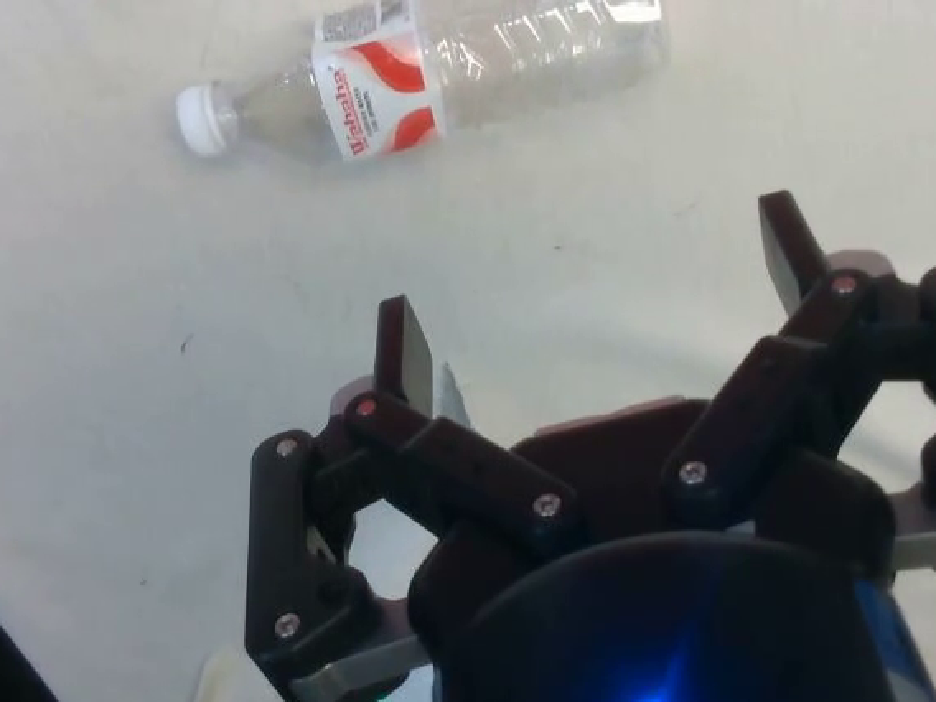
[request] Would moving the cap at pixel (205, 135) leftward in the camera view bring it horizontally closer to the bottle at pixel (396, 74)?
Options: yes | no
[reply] no
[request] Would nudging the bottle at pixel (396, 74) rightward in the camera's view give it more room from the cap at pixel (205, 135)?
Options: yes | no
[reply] yes
